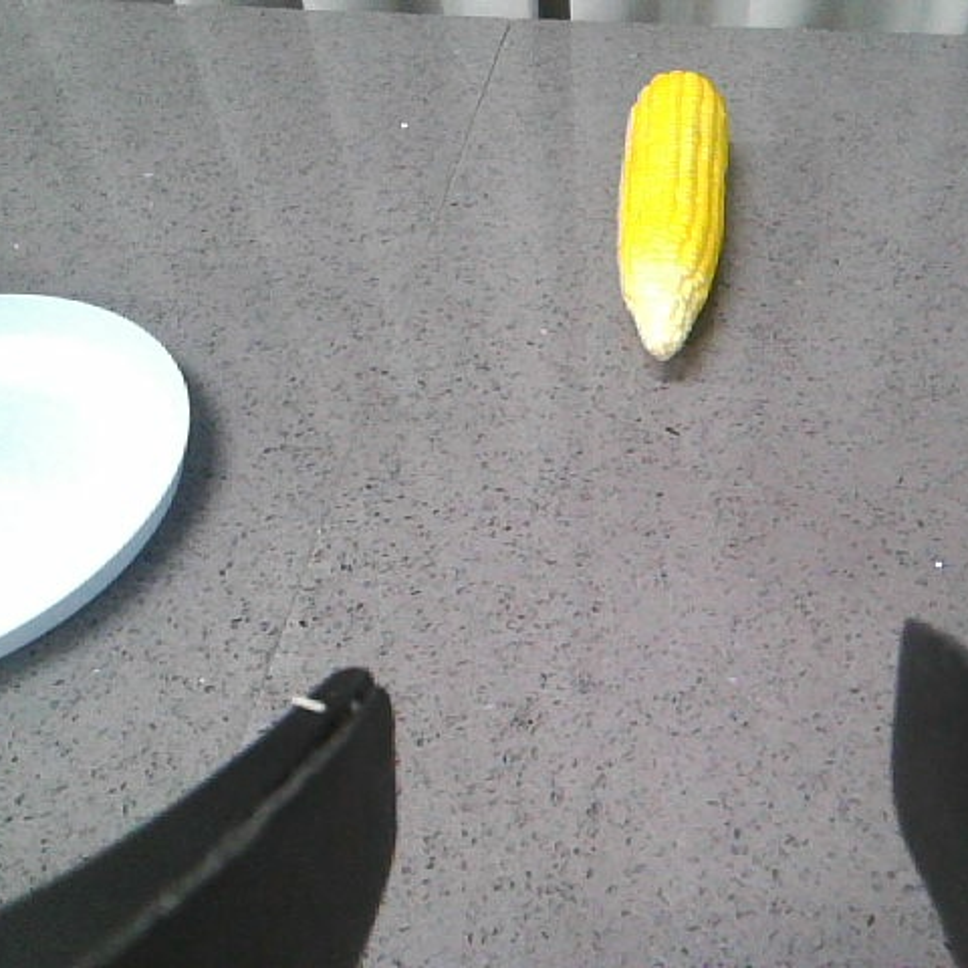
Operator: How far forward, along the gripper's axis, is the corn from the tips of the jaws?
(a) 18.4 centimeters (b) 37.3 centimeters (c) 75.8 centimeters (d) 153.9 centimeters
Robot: (b)
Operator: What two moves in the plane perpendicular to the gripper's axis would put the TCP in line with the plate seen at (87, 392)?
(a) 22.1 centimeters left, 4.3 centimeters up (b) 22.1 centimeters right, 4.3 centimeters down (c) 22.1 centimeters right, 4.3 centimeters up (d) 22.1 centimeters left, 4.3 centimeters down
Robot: (d)
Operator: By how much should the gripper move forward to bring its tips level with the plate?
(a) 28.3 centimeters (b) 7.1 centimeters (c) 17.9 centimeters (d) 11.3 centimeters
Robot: (a)
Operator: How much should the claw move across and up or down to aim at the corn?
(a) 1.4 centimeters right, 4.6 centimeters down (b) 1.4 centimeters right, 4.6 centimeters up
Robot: (b)
